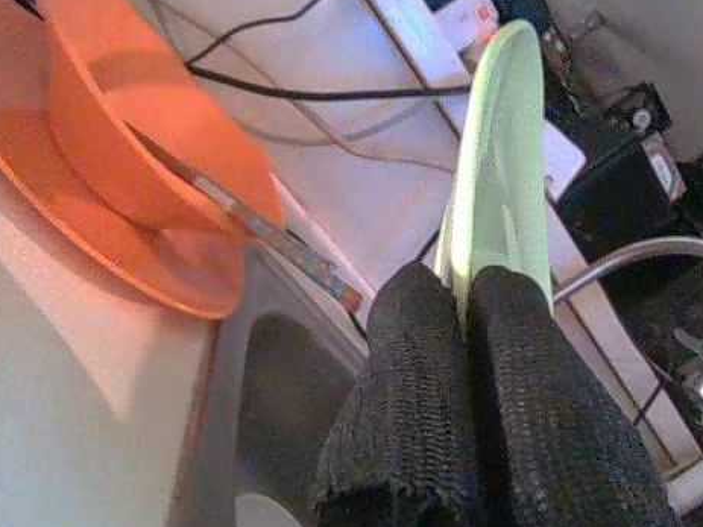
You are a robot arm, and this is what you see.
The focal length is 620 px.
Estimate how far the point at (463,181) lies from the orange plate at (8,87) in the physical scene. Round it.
about 12 in
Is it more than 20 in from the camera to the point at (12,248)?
no
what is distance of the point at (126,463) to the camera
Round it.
about 9 in
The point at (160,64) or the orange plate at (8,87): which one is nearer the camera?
the orange plate at (8,87)
